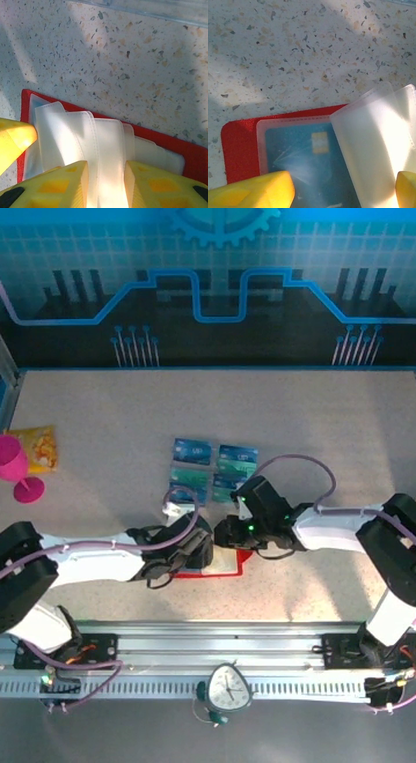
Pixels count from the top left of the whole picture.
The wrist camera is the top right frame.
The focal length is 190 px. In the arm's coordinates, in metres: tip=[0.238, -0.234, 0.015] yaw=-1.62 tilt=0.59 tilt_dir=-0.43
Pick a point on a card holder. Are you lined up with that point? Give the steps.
Card holder: pixel (240, 146)
Spot straight below the gripper: (340, 179)
Error right in the image: about -0.050 m
Error up in the image: about 0.018 m
Image right, in the arm's axes = (cos(yaw), sin(yaw)) = (cos(-1.62), sin(-1.62)) = (-0.049, -0.999)
Image up, in the arm's axes = (-sin(yaw), cos(yaw)) = (0.999, -0.049)
Move = error right * image right + error up * image up = -0.050 * (-0.049, -0.999) + 0.018 * (0.999, -0.049) = (0.020, 0.049) m
Target = tip + move = (0.238, -0.234) + (0.020, 0.049) = (0.258, -0.185) m
Distance to move = sqrt(0.020^2 + 0.049^2) = 0.053 m
Lined up (within 0.02 m)? 0.053 >= 0.02, so no
